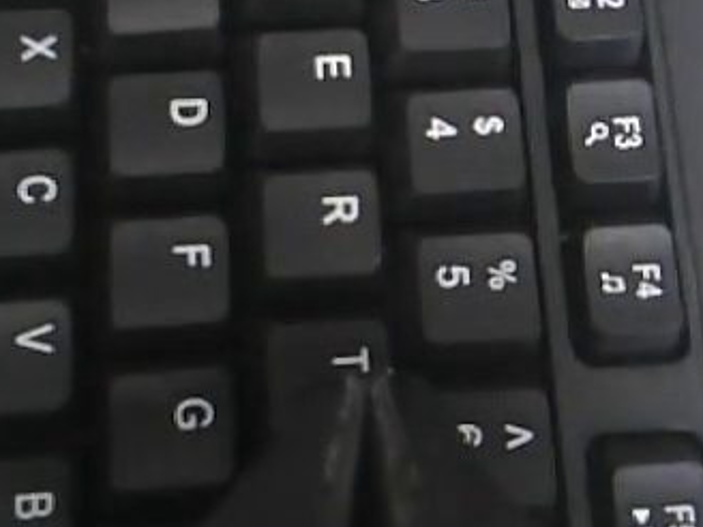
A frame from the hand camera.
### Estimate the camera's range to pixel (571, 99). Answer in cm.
13.4

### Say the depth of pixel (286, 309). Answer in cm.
13.0

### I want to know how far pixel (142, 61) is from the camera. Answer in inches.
5.4

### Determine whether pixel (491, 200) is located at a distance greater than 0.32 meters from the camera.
no

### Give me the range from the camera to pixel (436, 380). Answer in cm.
12.9

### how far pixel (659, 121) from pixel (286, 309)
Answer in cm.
5.4

